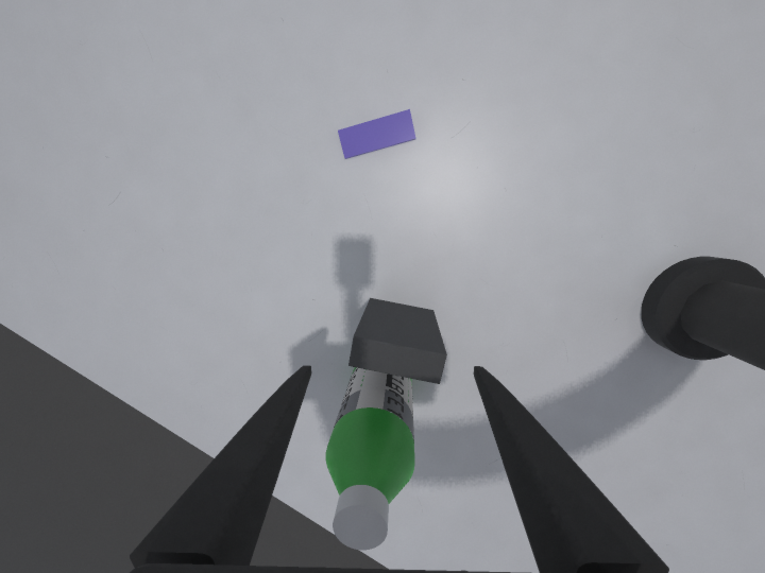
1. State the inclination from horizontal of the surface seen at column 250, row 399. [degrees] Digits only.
0
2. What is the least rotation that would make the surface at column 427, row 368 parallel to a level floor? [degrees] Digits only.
0
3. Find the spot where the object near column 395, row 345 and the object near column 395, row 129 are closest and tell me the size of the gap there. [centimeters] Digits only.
12.8
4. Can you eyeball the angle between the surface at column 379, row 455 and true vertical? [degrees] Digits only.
30
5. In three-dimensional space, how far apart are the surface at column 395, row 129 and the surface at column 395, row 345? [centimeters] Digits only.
18.1
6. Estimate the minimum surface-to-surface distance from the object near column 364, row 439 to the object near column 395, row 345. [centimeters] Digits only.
3.2
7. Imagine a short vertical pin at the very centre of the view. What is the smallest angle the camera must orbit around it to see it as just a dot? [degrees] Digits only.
13
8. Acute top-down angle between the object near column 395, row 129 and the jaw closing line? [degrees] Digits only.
13
